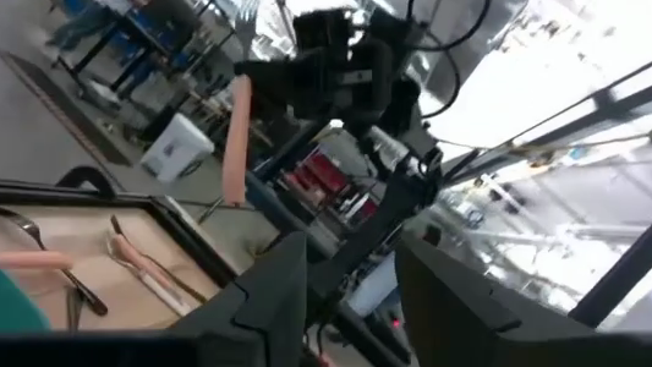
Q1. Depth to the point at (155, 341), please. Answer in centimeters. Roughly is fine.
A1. roughly 3cm

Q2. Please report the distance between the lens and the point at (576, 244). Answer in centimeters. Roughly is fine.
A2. roughly 418cm

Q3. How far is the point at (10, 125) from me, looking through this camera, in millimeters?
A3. roughly 2494mm

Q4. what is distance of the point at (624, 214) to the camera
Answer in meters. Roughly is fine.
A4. roughly 3.69m

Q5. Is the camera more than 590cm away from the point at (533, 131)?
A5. no

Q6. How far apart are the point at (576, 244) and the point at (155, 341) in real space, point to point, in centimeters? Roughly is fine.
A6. roughly 495cm

